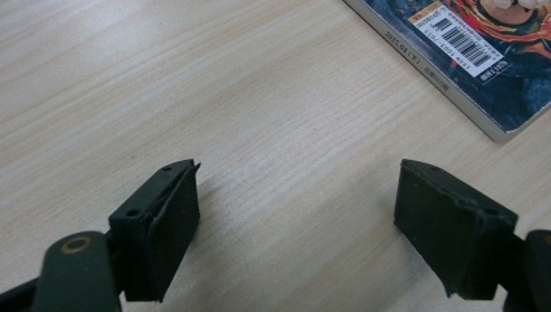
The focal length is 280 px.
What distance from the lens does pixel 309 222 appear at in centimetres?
10.5

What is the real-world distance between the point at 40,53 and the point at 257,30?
102 millimetres

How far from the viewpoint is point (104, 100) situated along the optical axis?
122mm

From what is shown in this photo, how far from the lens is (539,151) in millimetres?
115

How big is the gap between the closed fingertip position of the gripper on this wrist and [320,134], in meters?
0.02

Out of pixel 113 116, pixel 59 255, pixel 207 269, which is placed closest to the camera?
pixel 59 255

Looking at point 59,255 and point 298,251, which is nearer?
point 59,255

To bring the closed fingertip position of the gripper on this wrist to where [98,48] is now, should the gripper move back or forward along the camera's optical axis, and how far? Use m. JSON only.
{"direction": "forward", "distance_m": 0.019}

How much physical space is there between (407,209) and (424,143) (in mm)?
44

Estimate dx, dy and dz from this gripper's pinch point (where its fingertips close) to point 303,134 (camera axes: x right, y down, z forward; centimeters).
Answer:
(0.2, -1.7, 0.4)

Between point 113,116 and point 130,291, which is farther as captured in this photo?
point 113,116

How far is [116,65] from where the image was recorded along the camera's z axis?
12.9 centimetres

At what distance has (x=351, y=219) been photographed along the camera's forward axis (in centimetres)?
10.5

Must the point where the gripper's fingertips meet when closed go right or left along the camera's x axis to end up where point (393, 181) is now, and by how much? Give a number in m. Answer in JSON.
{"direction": "right", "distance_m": 0.037}

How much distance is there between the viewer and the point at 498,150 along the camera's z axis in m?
0.12

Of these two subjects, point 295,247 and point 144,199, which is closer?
point 144,199

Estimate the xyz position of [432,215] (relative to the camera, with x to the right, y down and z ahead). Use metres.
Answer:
(0.041, 0.015, 0.074)

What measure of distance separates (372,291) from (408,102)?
0.262ft

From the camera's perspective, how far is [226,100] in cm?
12.3

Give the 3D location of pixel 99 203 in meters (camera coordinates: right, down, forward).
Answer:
(-0.067, 0.018, 0.106)

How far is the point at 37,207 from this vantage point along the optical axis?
4.15 inches

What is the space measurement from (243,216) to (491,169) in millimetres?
101

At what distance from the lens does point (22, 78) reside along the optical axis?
126mm

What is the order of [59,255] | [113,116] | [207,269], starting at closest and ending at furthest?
[59,255]
[207,269]
[113,116]

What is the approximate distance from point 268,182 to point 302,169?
0.047 ft

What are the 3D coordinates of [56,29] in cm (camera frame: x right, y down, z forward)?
(-10.7, -6.2, 13.6)
